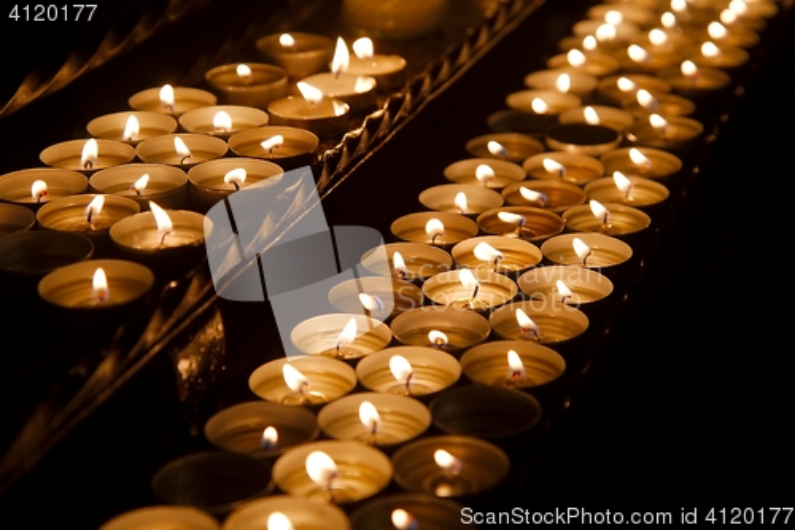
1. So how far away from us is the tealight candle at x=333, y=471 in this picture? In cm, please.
49.6 centimeters
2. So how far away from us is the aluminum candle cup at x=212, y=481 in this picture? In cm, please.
51.0 centimeters
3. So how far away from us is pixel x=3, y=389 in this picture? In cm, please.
49.9 centimeters
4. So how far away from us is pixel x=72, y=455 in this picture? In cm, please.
50.7 centimeters
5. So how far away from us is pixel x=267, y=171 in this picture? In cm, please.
60.8 centimeters
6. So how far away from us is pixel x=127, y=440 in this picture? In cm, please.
53.6 centimeters
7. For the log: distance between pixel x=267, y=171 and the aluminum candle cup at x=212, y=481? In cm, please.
14.6 centimeters
